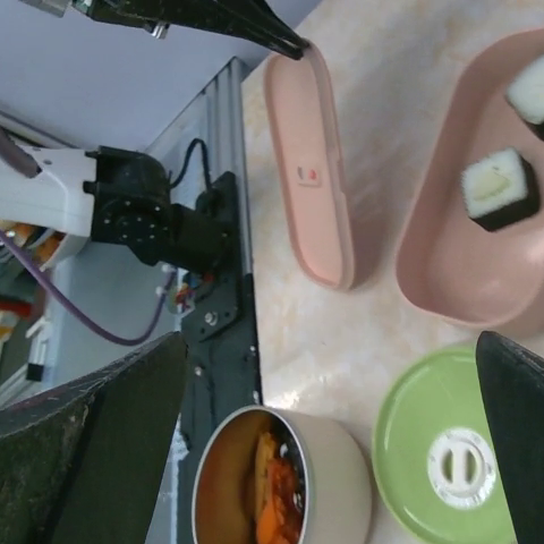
Seen from the wrist camera, the green round lid at <433, 453> is offset from the fingertips by 0.057 m to the right.
In the gripper's forward direction, the gap from the tips to the green round lid at <433, 453> measures 0.026 m.
